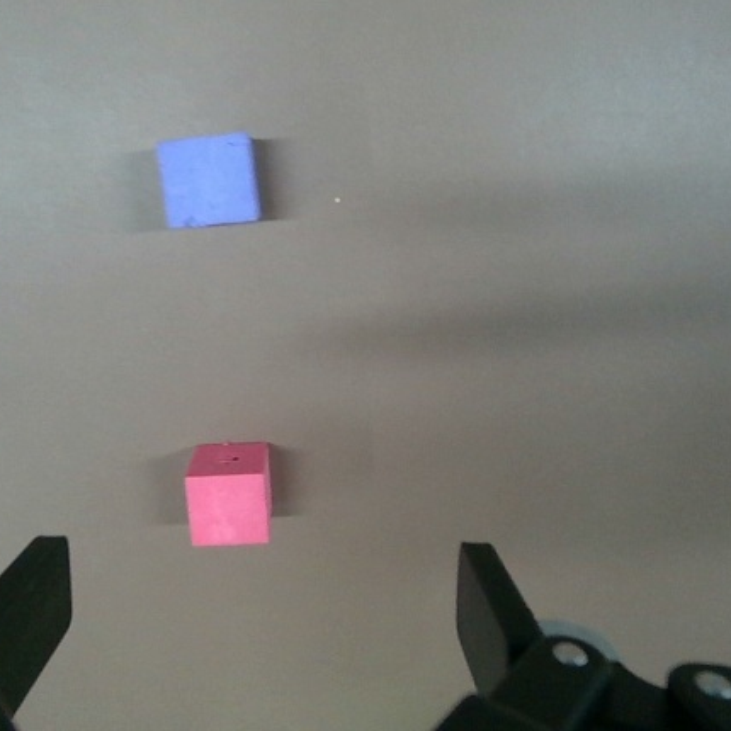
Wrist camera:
Measured against the claw, the red-pink cube near x=228, y=495 lies left.
The off-center distance of the blue-purple cube near x=208, y=181 from the gripper centerline is 5.6 cm left.
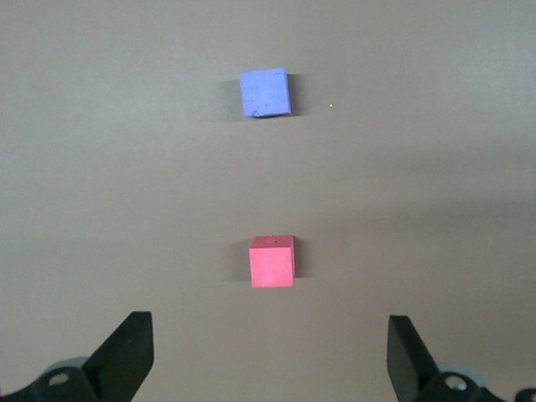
Measured against the claw, the blue cube near x=266, y=94 lies left.
